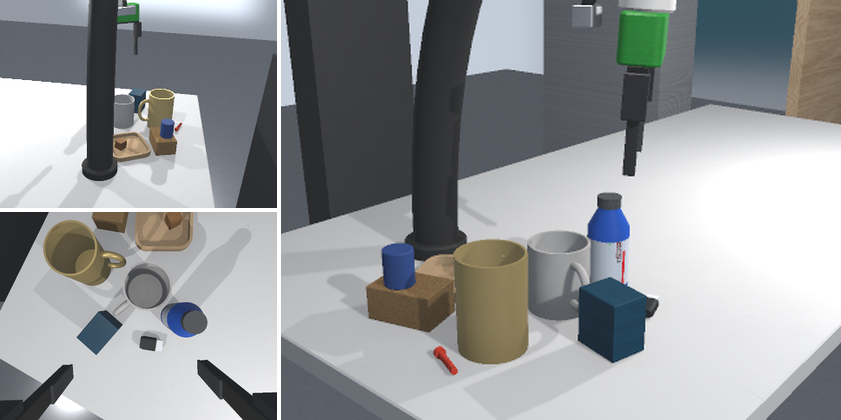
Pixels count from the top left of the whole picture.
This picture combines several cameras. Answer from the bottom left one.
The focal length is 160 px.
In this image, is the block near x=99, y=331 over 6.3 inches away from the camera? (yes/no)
yes
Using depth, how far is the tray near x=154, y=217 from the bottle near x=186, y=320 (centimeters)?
approximately 23.5 centimeters
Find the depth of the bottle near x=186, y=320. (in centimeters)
approximately 20.8 centimeters
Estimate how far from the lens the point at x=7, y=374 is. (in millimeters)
approximately 1081 millimeters
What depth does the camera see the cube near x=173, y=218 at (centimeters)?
approximately 29.8 centimeters
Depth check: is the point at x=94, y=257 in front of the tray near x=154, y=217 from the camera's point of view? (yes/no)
yes
